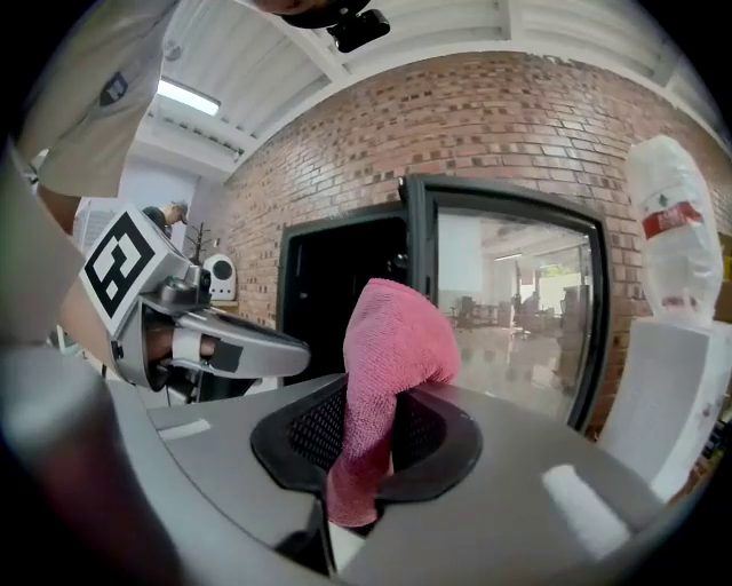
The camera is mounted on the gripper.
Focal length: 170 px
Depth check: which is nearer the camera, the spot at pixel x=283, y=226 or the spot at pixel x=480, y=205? The spot at pixel x=480, y=205.
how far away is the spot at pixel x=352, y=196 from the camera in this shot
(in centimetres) 79.1cm.
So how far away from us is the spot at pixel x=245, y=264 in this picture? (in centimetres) 128.9cm.
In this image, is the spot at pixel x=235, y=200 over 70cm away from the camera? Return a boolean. True
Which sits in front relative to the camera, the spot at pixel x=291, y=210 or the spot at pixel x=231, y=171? The spot at pixel x=291, y=210.
